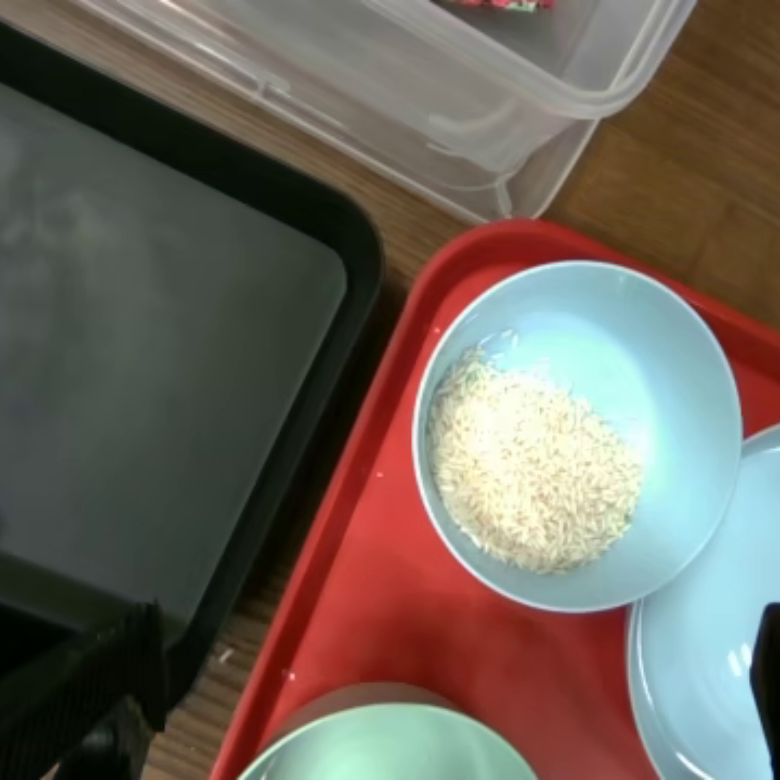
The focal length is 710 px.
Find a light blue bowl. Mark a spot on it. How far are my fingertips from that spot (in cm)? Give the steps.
Where the fingertips would meet: pixel (457, 641), depth ≈ 9.5 cm
Light blue bowl: pixel (581, 315), depth ≈ 27.0 cm
Ahead = object depth − fingertip depth = 27.0 − 9.5 = 17.5 cm
Right of the fingertips ≈ 4.6 cm
Down from the fingertips ≈ -6.3 cm
Straight-line distance = √(ahead² + right² + down²) = √(17.5² + 4.6² + (-6.3)²) = 19.2 cm
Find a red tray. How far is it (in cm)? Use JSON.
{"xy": [388, 616], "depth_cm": 27.1}
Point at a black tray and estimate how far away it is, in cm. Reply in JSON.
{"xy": [167, 466], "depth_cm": 25.4}
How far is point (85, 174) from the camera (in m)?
0.25
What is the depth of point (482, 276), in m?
0.28
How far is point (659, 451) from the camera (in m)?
0.28
